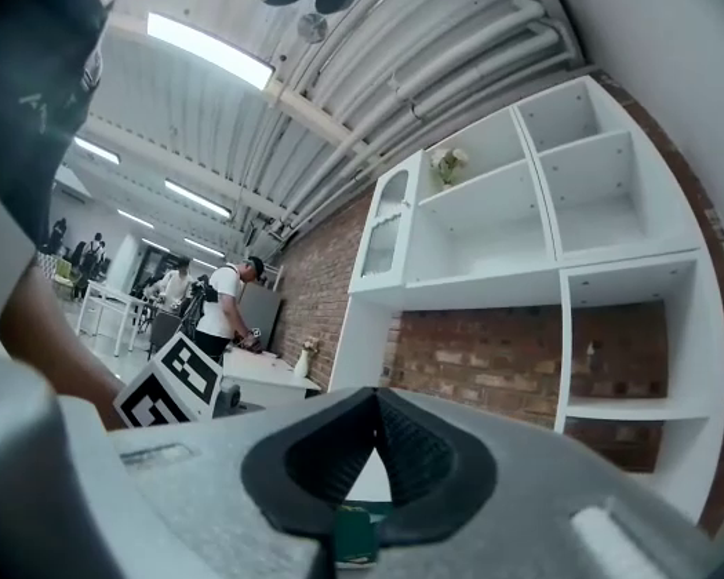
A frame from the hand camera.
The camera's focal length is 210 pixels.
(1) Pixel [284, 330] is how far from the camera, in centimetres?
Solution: 245.7 centimetres
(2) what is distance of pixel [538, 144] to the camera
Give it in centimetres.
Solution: 53.8 centimetres
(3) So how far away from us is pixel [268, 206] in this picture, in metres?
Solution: 3.283 metres
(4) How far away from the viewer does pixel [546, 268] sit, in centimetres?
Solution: 32.0 centimetres
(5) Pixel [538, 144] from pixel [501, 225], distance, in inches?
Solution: 14.9 inches
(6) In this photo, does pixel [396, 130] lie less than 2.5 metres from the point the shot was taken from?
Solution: yep
